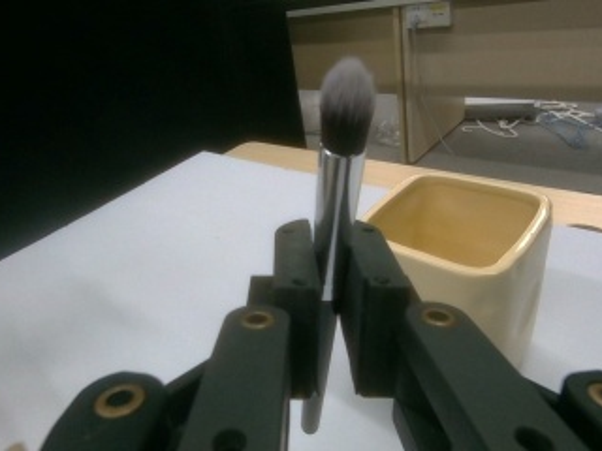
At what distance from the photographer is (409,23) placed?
1.416 m

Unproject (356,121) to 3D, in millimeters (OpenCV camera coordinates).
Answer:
(9, -18, 71)

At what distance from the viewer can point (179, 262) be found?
1.383 ft

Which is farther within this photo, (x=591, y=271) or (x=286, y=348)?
(x=591, y=271)

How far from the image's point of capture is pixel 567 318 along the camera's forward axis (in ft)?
0.954

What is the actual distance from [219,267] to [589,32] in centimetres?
136.3

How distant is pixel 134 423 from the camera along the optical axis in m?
0.052

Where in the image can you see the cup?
(461, 254)

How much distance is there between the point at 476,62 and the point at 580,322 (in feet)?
4.399

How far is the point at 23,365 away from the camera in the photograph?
0.334 metres

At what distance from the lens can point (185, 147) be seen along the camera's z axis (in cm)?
123.3

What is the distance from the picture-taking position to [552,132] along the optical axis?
1.863 metres

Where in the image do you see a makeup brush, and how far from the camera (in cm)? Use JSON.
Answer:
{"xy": [337, 179], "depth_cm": 7.8}

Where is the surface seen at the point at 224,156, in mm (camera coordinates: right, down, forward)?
(-119, -107, 632)

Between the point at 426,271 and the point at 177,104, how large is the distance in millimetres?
1135

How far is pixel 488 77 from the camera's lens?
141.5cm

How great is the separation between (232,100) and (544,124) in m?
1.488

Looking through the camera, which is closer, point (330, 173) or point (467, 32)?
point (330, 173)

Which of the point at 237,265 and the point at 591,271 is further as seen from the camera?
the point at 237,265
